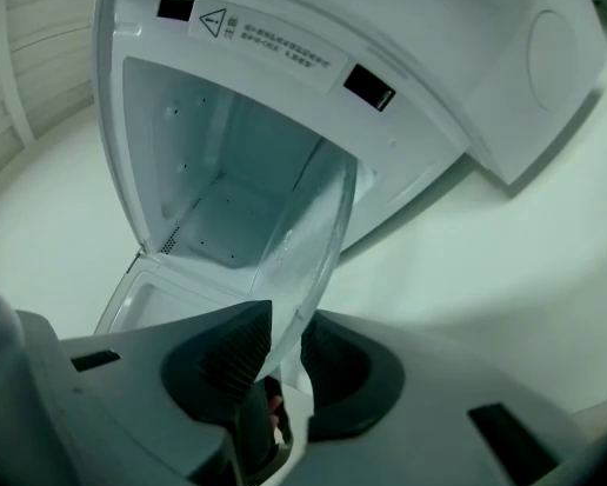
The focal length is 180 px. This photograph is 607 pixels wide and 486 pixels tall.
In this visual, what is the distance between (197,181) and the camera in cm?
30.8

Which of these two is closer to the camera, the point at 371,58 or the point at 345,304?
the point at 371,58

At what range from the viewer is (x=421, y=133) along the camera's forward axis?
2.74 inches

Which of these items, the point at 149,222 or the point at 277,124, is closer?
the point at 149,222

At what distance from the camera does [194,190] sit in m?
0.311

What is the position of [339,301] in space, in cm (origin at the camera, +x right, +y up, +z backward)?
(3.5, -5.7, -17.1)

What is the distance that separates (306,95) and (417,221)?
0.114m

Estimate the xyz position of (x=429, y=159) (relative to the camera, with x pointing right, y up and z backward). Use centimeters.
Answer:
(7.0, 4.3, -8.0)

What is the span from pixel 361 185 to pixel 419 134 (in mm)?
47

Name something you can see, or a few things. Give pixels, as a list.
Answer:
- plate [311,238]

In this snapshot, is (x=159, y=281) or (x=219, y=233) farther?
(x=219, y=233)

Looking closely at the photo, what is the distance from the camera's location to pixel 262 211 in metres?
0.430

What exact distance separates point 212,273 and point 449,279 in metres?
0.313

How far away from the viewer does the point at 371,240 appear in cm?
16.3

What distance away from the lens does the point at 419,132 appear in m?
0.070

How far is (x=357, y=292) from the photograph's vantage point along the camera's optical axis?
0.155 meters

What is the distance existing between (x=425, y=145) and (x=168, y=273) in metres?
0.351

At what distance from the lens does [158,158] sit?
0.148 meters
